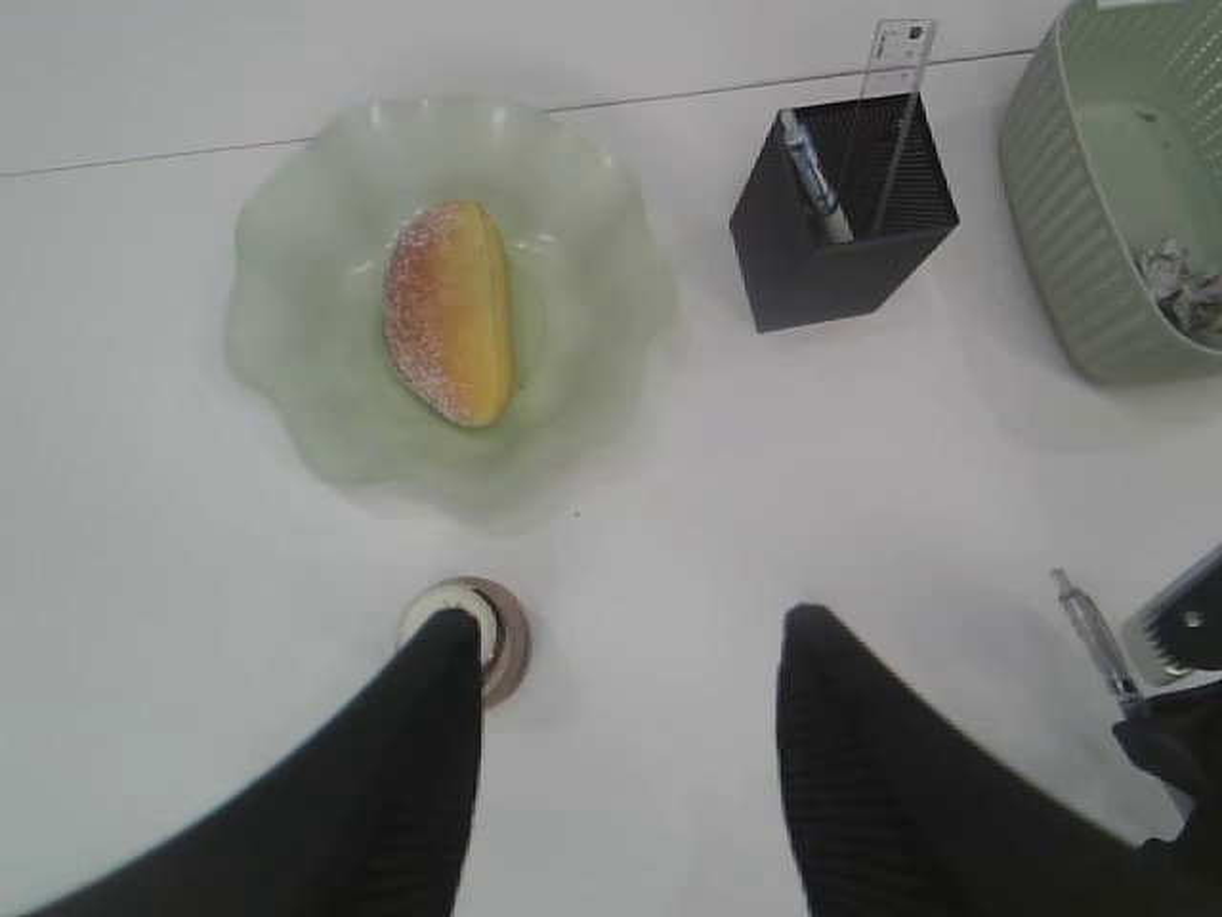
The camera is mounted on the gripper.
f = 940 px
Prompt: To pick up the plate, how wide is it across? Measure in m.
Response: Roughly 0.22 m.

Prompt: Check the length of the bread. Measure in m.
Response: Maybe 0.11 m.

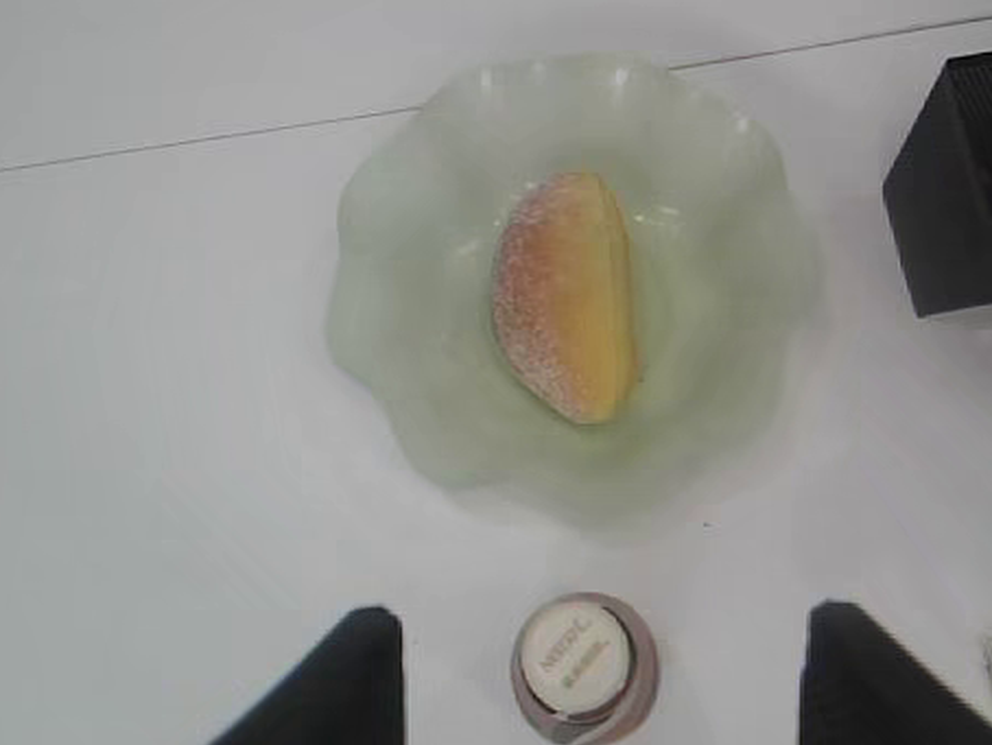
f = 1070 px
Prompt: To pick up the wavy green plate, how wide is it across? Measure in m.
Response: Roughly 0.21 m.

